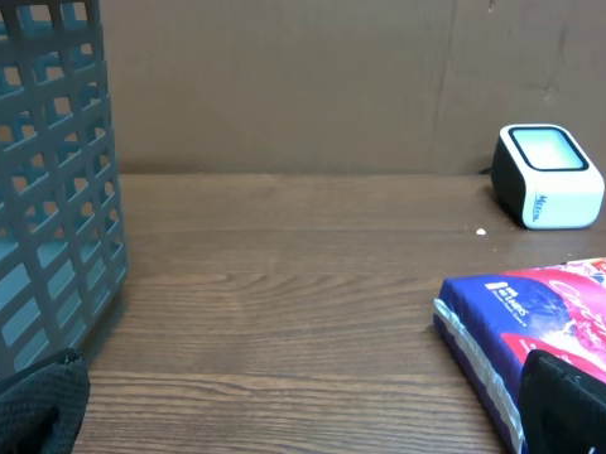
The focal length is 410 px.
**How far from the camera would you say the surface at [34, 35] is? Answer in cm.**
21.0

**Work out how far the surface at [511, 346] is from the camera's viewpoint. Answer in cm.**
25.3

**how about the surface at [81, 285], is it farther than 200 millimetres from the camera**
Yes

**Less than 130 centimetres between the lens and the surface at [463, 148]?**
Yes

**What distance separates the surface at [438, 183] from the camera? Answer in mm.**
601

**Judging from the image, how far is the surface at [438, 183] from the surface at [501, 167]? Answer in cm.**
9.5

